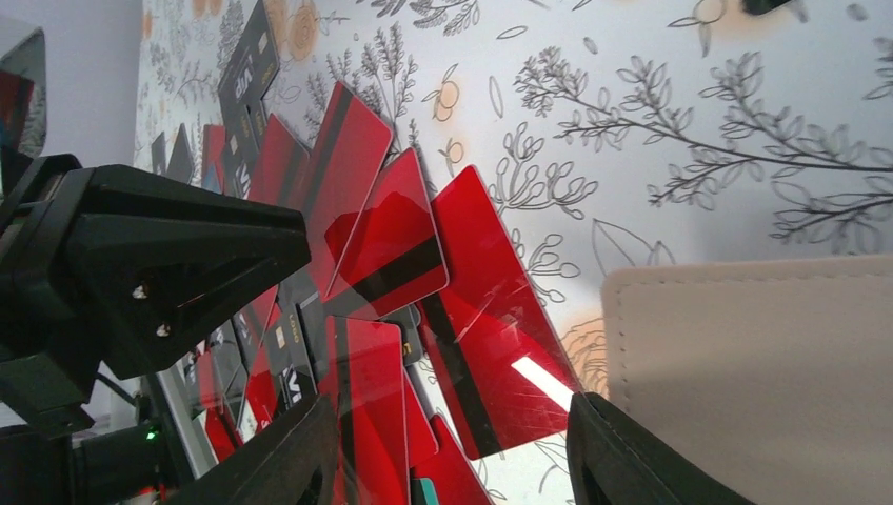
1. Going straight to the black card seen at (159, 157) from the red VIP card seen at (507, 379), does the wrist move toward the image's right or left side? Return JSON.
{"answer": "left"}
2. If the wrist camera were aimed at the black card seen at (159, 157), which way should it pan to aim at the red VIP card seen at (507, 379), left or right? Return JSON.
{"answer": "right"}
3. If a radar at the camera scanned the scene, which of the red VIP card seen at (507, 379) or the black card seen at (159, 157) would give the longer echo delay? Return JSON.
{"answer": "the black card"}
